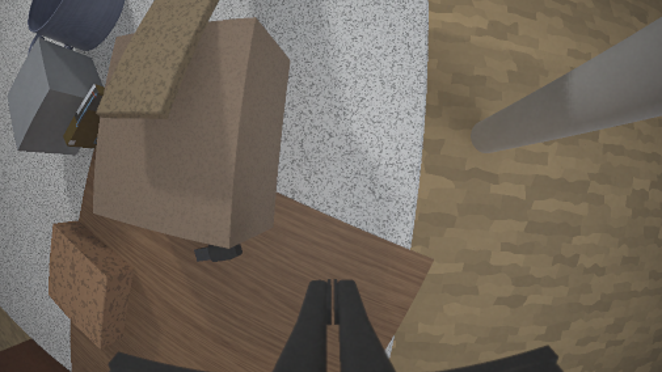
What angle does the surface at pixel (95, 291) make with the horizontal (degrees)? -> About 0 deg.
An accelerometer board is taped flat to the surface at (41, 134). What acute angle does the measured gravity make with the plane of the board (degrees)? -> About 0 deg.
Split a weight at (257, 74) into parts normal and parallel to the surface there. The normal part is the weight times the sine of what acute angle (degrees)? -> About 0 deg.
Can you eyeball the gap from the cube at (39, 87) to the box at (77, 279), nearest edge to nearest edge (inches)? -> About 2.3 inches.
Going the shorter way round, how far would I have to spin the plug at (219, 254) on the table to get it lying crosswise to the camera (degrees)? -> About 14 deg.
